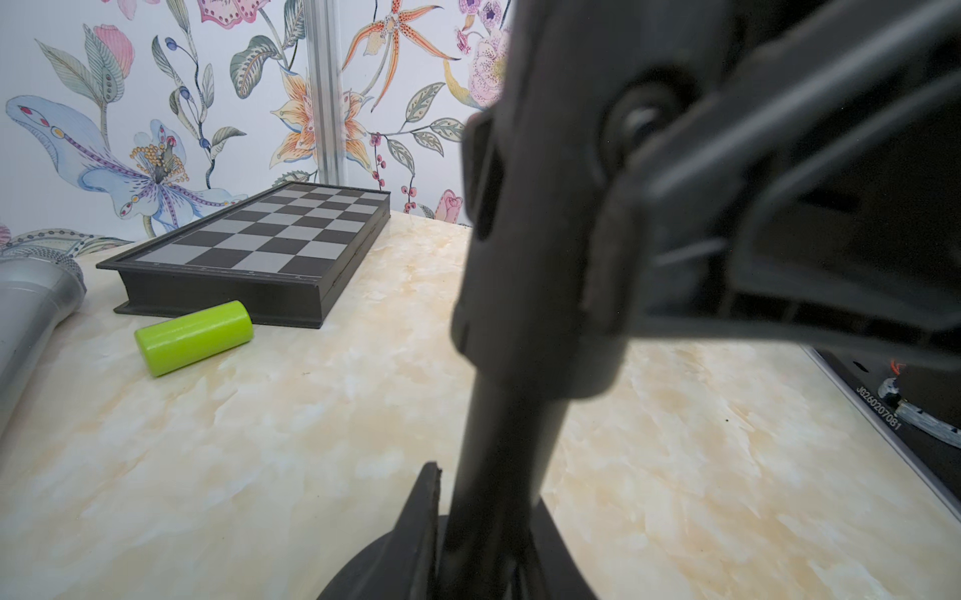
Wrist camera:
Prompt: How far is the closed chessboard case from where the picture was taken, in mm? A rough figure will do.
Response: 317 mm

Prompt: please estimate depth for the green cylinder
I need it in mm. A rough figure will do.
Response: 219 mm

Prompt: I'm curious how wide the green cylinder is. I need it in mm. A rough figure will do.
Response: 29 mm

